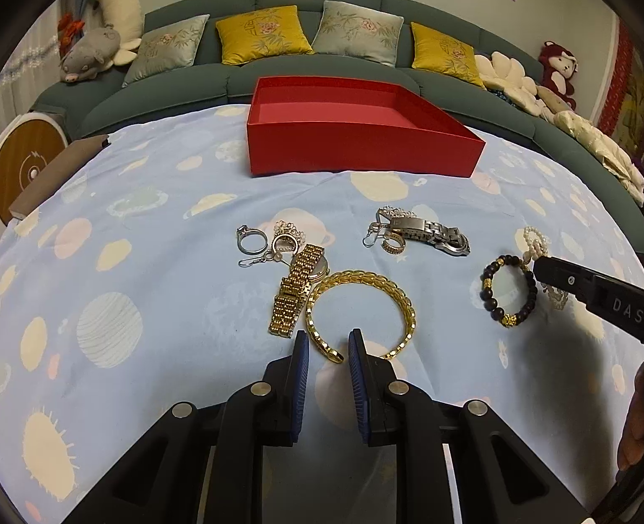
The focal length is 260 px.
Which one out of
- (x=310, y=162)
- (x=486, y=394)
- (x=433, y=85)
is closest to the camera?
(x=486, y=394)

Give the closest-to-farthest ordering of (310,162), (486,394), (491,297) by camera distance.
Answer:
(486,394), (491,297), (310,162)

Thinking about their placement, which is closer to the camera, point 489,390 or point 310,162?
point 489,390

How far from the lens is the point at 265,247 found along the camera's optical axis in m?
0.17

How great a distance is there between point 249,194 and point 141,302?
11.9 centimetres

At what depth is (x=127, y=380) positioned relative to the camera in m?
0.10

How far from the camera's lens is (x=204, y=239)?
0.17 meters

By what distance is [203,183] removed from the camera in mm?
211

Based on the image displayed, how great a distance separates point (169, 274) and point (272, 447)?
0.12 meters

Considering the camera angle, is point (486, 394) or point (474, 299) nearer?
point (486, 394)

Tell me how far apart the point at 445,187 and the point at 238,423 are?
25.6cm

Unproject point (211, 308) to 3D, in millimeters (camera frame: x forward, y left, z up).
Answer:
(134, 62, -25)

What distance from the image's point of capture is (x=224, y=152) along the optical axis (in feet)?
0.82

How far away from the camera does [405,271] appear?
0.16m

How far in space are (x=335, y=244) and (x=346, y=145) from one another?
98 millimetres

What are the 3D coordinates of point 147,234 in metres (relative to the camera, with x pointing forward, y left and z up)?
(0.167, 0.134, 0.022)

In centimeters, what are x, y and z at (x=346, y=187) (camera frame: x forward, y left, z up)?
(21.3, -2.0, 6.3)

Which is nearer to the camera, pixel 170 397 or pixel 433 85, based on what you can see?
pixel 170 397

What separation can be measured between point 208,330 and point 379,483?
0.11m

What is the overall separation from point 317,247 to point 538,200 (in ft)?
1.06

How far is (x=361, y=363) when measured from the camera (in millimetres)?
93

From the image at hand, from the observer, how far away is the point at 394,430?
6.1 centimetres

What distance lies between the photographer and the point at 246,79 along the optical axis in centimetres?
71.8
